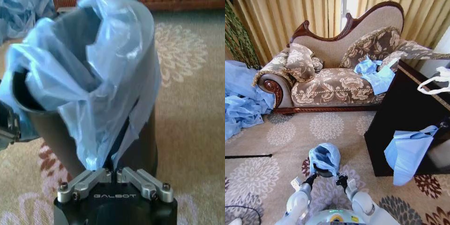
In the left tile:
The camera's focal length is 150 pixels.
Quick one: depth of the surface at (189, 203)? Tell me briefly.
347 millimeters.

Between the surface at (17, 155) and the surface at (207, 66), what's closest to the camera? Tell me briefly.
I'd say the surface at (17, 155).

I wonder if the surface at (10, 178) is further away from the camera than the surface at (196, 191). True or false?
True

Distance between the surface at (172, 172) and the surface at (17, 155) please
Tell me briefly.
They're about 464 millimeters apart.

From the surface at (207, 66), how far is the surface at (196, 191)? Tell me briefly.
Estimated: 408 millimeters.

What is the distance between the camera and the surface at (172, 172)? Tell me briefly.
The camera is 390 millimeters from the surface at (172, 172).

